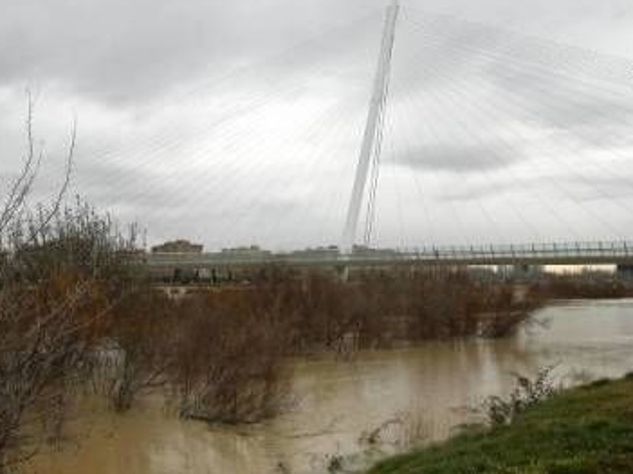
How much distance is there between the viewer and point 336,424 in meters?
12.8

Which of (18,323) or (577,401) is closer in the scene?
(18,323)

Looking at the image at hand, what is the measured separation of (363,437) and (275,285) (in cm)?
1602

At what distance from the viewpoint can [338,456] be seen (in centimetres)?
1004

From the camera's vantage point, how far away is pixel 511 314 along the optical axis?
3091cm

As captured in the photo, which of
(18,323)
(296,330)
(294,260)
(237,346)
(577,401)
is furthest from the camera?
(294,260)

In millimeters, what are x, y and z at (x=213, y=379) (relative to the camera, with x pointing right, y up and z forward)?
(-1930, -2680, 13106)

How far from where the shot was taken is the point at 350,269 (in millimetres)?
42381

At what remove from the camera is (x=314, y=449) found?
10.8 metres

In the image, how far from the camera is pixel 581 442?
7.93 m

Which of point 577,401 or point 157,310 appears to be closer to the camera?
point 577,401

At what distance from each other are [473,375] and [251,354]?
8326 mm

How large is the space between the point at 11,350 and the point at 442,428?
791cm

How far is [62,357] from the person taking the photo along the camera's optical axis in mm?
8585

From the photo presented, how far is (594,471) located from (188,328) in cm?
989

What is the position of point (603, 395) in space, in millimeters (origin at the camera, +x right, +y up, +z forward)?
(4383, -2464, 11528)

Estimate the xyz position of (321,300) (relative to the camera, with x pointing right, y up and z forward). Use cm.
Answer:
(16, -236, 2646)

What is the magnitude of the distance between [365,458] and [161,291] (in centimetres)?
964

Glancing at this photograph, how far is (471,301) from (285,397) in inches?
682

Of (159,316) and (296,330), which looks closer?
(159,316)

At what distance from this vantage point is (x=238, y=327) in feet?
55.7

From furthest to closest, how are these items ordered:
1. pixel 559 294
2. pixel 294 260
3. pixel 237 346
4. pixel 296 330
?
1. pixel 559 294
2. pixel 294 260
3. pixel 296 330
4. pixel 237 346

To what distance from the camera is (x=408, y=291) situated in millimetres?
29615
